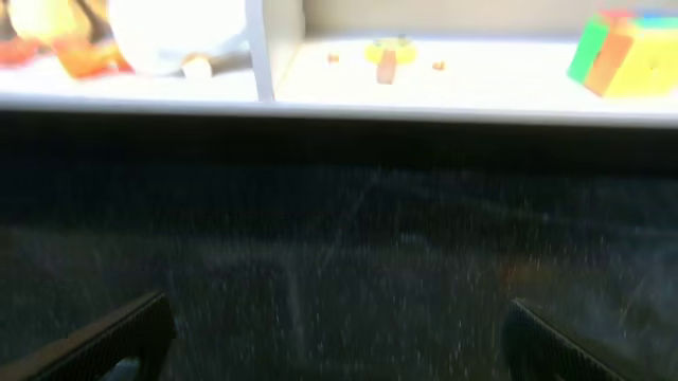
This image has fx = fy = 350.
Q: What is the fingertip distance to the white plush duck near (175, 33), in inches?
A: 10.3 in
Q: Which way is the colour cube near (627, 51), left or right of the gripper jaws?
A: right
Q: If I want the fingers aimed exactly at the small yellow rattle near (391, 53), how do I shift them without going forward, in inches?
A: right by 1.8 in, up by 1.4 in
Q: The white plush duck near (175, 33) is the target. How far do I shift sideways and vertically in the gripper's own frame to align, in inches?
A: left by 5.1 in, up by 2.2 in
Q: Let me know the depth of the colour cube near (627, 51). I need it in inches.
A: 9.3 in
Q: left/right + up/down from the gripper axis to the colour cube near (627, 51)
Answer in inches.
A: right by 7.7 in, up by 1.9 in
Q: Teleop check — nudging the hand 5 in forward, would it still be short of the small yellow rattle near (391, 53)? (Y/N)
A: Y
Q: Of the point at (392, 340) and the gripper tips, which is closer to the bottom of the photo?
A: the point at (392, 340)
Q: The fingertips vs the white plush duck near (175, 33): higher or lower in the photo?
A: lower
